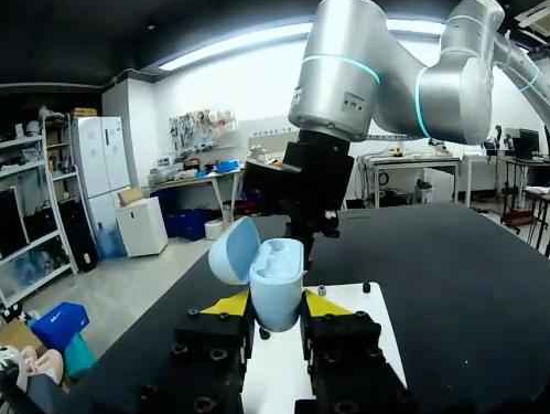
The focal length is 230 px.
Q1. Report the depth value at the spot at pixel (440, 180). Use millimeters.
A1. The spot at pixel (440, 180) sits about 2592 mm away.

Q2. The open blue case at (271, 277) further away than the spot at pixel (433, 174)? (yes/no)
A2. No.

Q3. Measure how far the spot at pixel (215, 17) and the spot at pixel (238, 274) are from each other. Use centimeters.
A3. I'd say 353.6 cm.

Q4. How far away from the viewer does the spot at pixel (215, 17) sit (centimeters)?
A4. 232.5 cm or so.

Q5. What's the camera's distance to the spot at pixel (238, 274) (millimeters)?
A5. Around 97 mm.

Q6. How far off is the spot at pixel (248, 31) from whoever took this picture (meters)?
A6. Depth: 2.354 m.

